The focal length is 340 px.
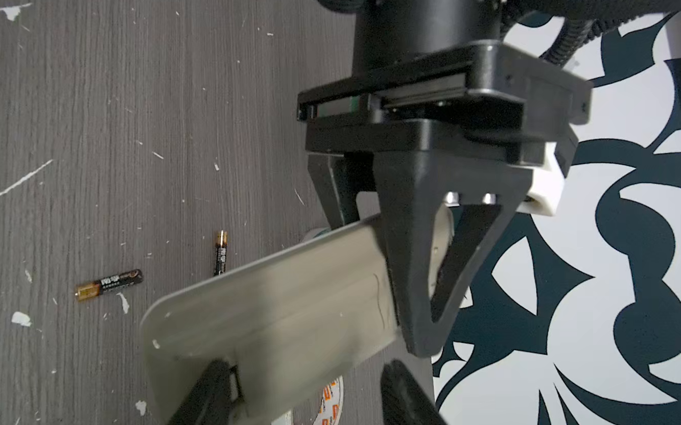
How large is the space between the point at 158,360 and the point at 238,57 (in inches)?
13.19

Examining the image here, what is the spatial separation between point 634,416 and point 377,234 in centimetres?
62.0

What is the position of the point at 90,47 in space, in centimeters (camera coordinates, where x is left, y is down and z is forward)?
(19.6, -12.1, 24.1)

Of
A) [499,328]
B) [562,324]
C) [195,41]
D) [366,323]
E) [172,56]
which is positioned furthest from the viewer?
[499,328]

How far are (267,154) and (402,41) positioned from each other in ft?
0.92

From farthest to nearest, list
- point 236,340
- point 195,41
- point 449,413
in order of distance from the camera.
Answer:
point 449,413 → point 195,41 → point 236,340

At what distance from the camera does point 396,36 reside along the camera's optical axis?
0.12m

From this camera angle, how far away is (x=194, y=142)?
0.31 metres

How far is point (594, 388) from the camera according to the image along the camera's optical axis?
568 millimetres

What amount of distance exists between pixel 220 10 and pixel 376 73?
0.31 m

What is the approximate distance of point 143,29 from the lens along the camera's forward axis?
0.27 metres

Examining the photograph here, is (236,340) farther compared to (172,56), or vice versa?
(172,56)

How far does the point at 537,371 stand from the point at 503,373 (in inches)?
2.04

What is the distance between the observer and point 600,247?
559mm

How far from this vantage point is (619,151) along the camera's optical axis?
540mm

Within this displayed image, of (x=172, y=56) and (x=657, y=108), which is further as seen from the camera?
(x=657, y=108)

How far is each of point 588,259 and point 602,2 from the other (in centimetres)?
54.4

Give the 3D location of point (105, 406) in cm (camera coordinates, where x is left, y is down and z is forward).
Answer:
(16.9, 13.0, 24.3)

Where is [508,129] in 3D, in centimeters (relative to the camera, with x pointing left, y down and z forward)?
(-4.8, -2.3, 10.4)

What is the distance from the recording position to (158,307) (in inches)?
3.77

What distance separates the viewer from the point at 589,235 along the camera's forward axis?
1.856 ft

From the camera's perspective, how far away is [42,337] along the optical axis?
21.4 cm

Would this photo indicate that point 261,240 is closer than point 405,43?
No
